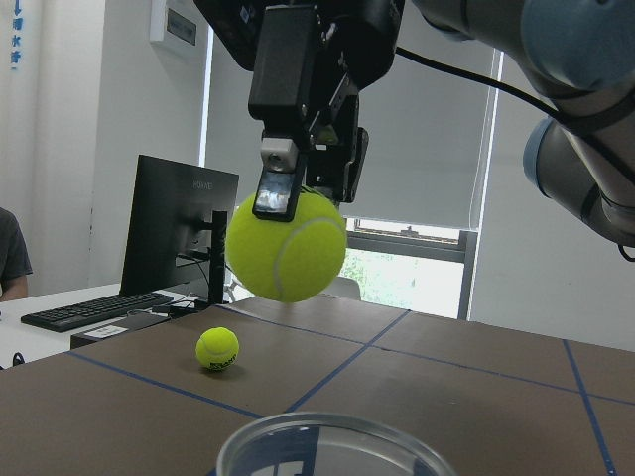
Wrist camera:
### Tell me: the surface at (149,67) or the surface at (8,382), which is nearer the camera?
the surface at (8,382)

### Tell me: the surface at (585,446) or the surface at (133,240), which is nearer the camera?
the surface at (585,446)

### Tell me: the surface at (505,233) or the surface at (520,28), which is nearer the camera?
the surface at (520,28)

